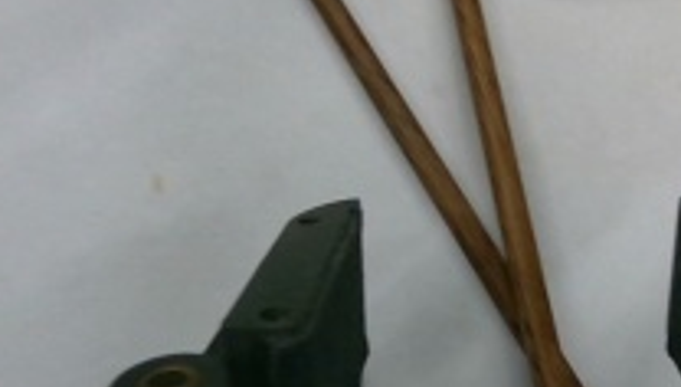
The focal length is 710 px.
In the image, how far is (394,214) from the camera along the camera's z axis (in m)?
0.141

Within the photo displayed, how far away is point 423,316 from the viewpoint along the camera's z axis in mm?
138

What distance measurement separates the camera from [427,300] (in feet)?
0.453

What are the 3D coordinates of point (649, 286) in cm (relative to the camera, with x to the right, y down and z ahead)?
(6.1, 1.9, 13.3)

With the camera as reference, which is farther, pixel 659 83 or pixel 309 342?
pixel 659 83

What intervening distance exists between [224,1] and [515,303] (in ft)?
0.279

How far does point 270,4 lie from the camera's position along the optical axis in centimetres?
15.1

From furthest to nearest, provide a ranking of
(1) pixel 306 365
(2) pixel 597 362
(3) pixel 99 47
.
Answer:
(3) pixel 99 47 > (2) pixel 597 362 > (1) pixel 306 365

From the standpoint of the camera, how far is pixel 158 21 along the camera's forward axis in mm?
152

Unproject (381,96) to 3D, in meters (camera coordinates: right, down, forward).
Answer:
(0.009, -0.019, 0.144)

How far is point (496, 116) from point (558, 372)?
0.052m

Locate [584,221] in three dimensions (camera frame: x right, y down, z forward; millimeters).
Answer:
(49, 6, 137)

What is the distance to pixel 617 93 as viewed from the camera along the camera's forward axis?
0.459 ft

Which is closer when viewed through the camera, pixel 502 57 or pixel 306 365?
pixel 306 365

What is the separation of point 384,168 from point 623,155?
0.049 metres

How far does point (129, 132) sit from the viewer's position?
150mm

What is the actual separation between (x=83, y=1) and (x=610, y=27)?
10.8 cm

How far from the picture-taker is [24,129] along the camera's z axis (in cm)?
15.2

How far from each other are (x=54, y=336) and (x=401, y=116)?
7.8cm

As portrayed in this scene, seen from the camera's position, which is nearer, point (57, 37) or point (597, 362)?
point (597, 362)

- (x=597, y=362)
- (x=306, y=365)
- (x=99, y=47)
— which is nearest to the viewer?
(x=306, y=365)

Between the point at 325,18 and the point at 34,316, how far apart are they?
0.081m

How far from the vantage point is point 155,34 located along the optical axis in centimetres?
15.2
